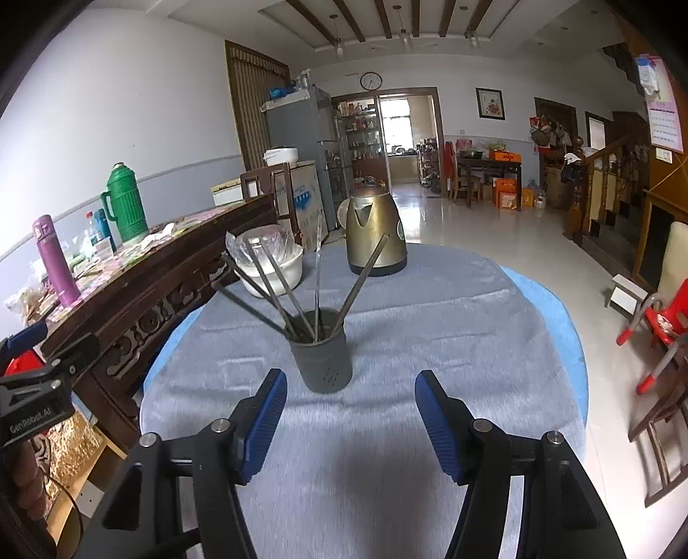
Q: Next: the dark grey utensil holder seen at (321,359) or the round table seen at (409,326), which is closer to the camera? Answer in a sentence.
A: When the dark grey utensil holder seen at (321,359) and the round table seen at (409,326) are compared by distance to the camera, the closer is the dark grey utensil holder.
Q: Which one is more in the foreground, the point at (460,230) or the point at (227,223)? Answer in a sentence.
A: Comparing the point at (460,230) with the point at (227,223), the nearer to the camera is the point at (227,223).
Q: How far do you reckon the dark grey utensil holder seen at (321,359) is from the round table seen at (409,326)? Answer in a sentence.
A: The distance separating the dark grey utensil holder seen at (321,359) and the round table seen at (409,326) is roughly 7.7 inches.
Q: How far are the point at (449,497) and the point at (256,85) from each other? Answer in a sentence.
A: The segment joining the point at (449,497) and the point at (256,85) has a length of 145.6 inches.
Q: Along the viewing direction, how far away is the point at (287,275)? Answer in a sentence.
A: The camera is separated from the point at (287,275) by 22.8 inches.
Q: If I'm looking through this camera, how far away is the point at (347,80)? Answer in a sentence.
A: Relative to the camera, the point at (347,80) sits at a depth of 125.9 inches.
Q: Estimate depth: the point at (511,279). Answer in a sentence.
A: The point at (511,279) appears at a camera distance of 20.2 inches.
Q: the point at (256,85) further than 40 inches from cam
A: Yes.
